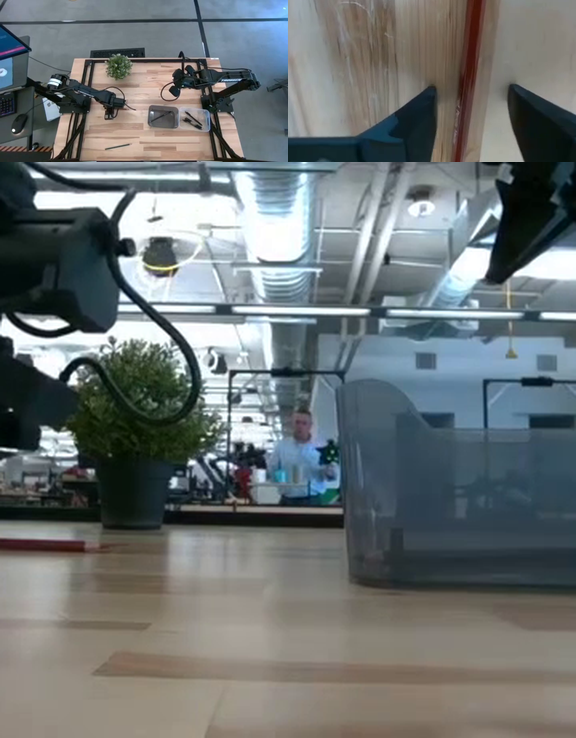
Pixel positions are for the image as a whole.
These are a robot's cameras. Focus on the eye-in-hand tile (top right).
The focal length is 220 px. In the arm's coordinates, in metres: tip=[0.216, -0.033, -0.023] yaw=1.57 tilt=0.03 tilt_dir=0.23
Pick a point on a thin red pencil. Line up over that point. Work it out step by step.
Thin red pencil: at (468, 67)
Where the gripper would land: (472, 94)
Offset right in the picture ≈ -0.003 m
Offset up in the picture ≈ 0.018 m
Picture right, in the arm's axes = (cos(yaw), sin(yaw)) = (cos(1.57), sin(1.57)) = (0.001, 1.000)
Picture up, in the arm's axes = (-sin(yaw), cos(yaw)) = (-1.000, 0.001)
Move = offset right * picture right + offset up * picture up = -0.003 * (0.001, 1.000) + 0.018 * (-1.000, 0.001) = (-0.018, -0.003) m
New position = tip + move = (0.216, -0.033) + (-0.018, -0.003) = (0.198, -0.036) m
Distance to move = sqrt((-0.018)^2 + (-0.003)^2) = 0.018 m
Already lined up (within 0.02 m)? 0.018 < 0.02, so yes
